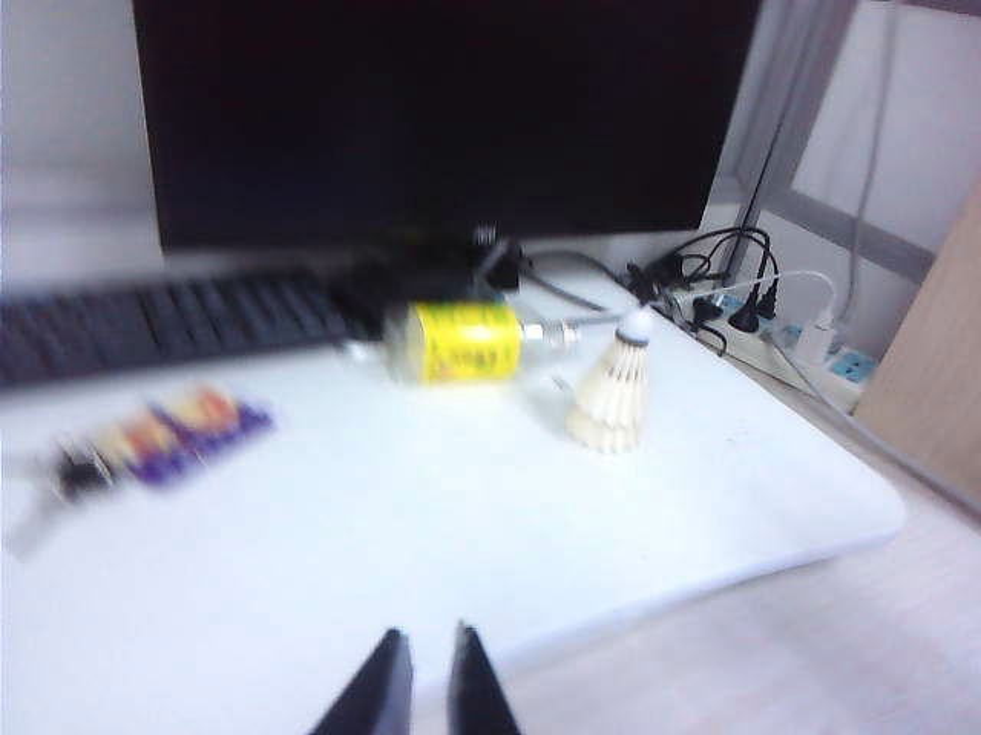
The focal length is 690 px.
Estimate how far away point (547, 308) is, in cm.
74.4
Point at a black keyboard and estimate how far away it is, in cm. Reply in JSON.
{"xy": [83, 333], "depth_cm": 51.8}
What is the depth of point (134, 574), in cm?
37.7
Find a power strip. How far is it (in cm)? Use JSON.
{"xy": [846, 371], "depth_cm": 78.8}
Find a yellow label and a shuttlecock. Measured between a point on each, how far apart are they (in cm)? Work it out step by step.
Yellow label: pixel (471, 337), depth ~ 56.5 cm
Shuttlecock: pixel (604, 421), depth ~ 53.2 cm
Gap in the image plane ~ 12.3 cm
Depth gap = 56.5 - 53.2 = 3.3 cm
Total distance = sqrt(gap in the image plane**2 + depth gap**2) = sqrt(12.3**2 + 3.3**2) = 12.7 cm
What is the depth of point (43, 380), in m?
0.481
